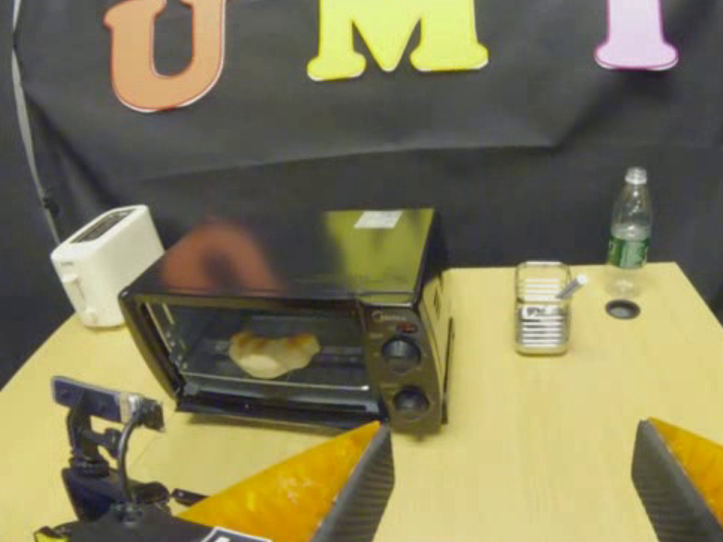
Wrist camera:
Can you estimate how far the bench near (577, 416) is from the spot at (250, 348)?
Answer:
39.0 cm
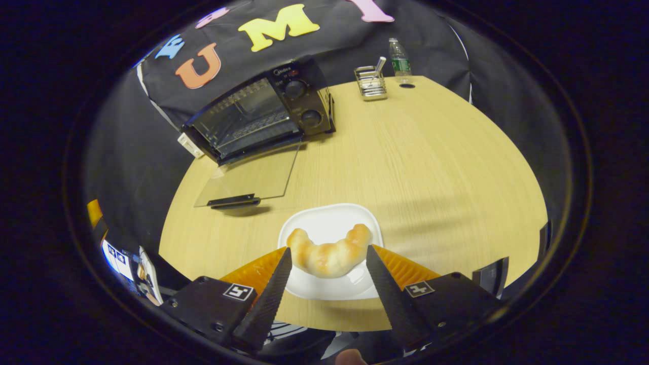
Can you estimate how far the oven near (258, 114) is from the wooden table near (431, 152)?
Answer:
49.1 cm
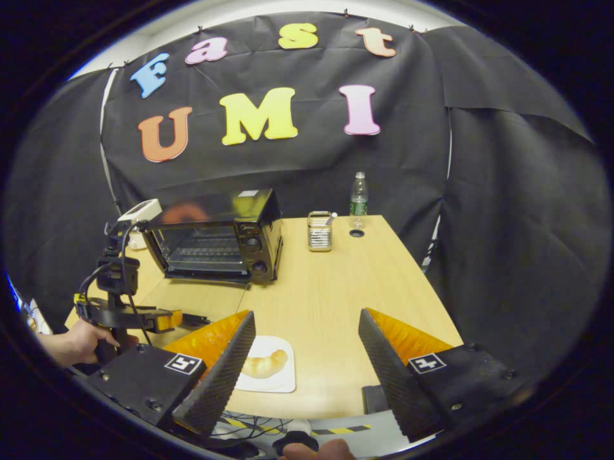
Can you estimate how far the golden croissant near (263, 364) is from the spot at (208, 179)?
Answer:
91.1 cm
